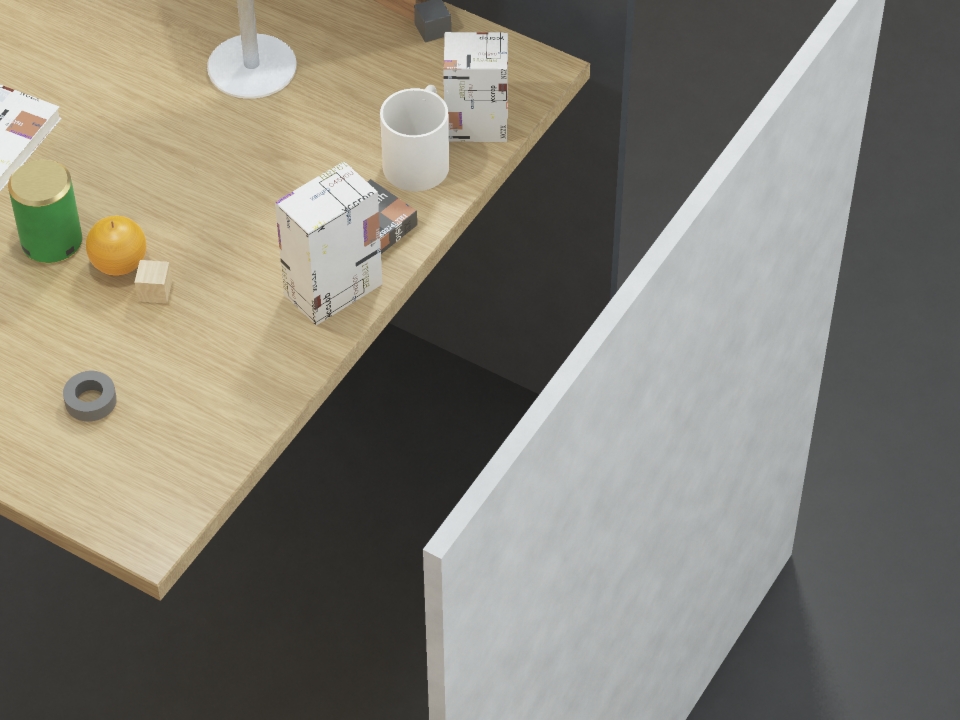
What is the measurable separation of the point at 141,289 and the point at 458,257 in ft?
3.085

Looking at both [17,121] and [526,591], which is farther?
[17,121]

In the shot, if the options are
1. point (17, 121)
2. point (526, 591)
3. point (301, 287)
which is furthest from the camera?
point (17, 121)

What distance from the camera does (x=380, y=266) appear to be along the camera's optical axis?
9.575 feet

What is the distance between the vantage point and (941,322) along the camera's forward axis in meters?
4.006

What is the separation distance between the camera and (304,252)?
110.88 inches

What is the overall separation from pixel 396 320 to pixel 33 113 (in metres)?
1.021

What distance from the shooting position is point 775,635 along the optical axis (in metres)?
3.634

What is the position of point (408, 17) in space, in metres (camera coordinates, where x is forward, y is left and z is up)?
(3.230, 0.093, 0.447)

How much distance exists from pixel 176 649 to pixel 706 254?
4.327 feet

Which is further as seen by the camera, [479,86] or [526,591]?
[479,86]

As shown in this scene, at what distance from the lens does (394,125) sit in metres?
3.048

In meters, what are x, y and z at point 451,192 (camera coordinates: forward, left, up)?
(3.039, 0.035, 0.206)

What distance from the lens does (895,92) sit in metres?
4.333

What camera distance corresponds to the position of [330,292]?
2882mm

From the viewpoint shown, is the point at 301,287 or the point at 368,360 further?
the point at 368,360

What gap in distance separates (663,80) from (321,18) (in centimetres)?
124.1

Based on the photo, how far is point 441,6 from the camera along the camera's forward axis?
3.192 metres

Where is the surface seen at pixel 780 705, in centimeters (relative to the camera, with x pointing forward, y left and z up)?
(356.0, -43.2, -49.7)

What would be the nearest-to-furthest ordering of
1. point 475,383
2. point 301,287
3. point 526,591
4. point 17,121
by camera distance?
point 526,591 → point 301,287 → point 17,121 → point 475,383

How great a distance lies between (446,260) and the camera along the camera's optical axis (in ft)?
12.463

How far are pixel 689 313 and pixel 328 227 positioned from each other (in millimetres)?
429

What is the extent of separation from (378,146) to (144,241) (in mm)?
336
